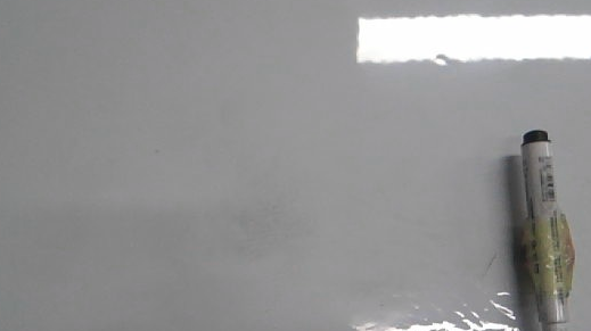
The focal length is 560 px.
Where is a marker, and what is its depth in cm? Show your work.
Position in the image: (546, 240)
Endpoints: (526, 254), (572, 244)
Size in the image = √((572 − 526)² + (254 − 244)²) = 47 px
Real size ≈ 2.5 cm
Distance from the camera = focal length × real size / size in the image = 560 × 2.5 / 47 = 29.8 cm
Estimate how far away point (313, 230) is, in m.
0.316
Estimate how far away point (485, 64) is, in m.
0.337
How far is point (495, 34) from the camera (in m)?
0.340
